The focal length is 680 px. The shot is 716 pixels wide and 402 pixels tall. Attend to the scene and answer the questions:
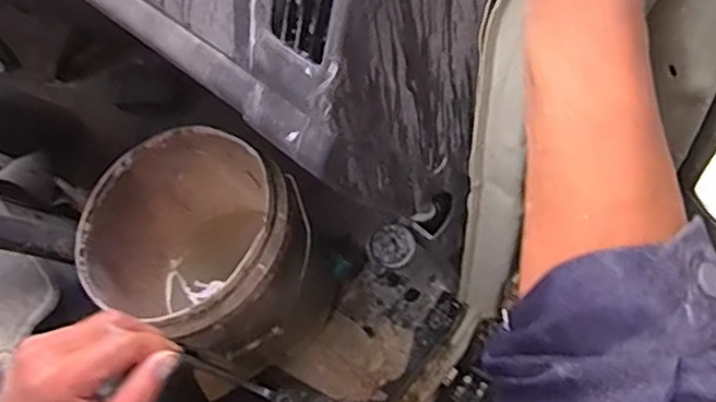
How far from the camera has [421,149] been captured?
0.59 meters

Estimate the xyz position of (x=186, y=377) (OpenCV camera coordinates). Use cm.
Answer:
(-24.7, 25.3, 97.2)

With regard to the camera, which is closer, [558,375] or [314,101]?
[558,375]

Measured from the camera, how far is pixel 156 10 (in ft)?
1.84

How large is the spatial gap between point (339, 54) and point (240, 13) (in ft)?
0.34

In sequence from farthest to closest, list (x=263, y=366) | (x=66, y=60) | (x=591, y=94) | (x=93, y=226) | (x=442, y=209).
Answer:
(x=66, y=60) > (x=263, y=366) > (x=93, y=226) > (x=442, y=209) > (x=591, y=94)

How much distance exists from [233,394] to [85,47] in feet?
2.34

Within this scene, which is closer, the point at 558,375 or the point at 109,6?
the point at 558,375

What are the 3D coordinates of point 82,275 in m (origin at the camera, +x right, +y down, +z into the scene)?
(-0.332, 0.090, 0.814)

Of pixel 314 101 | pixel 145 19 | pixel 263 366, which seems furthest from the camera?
pixel 263 366

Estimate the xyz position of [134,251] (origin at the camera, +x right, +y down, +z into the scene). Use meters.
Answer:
(-0.307, 0.070, 0.929)

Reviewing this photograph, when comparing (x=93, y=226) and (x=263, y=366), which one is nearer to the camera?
(x=93, y=226)

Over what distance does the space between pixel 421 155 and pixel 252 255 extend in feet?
0.82

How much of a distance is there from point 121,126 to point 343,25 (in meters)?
0.92

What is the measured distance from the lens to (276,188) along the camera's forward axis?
0.78 meters

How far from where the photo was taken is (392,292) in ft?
3.31

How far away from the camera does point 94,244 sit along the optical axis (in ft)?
2.87

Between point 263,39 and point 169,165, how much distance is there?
18.43 inches

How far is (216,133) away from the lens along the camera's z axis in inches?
34.07

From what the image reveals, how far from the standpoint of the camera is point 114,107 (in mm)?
1233

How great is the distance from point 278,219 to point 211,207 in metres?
0.28

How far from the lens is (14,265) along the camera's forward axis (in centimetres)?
82.3

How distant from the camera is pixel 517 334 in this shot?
0.30 metres
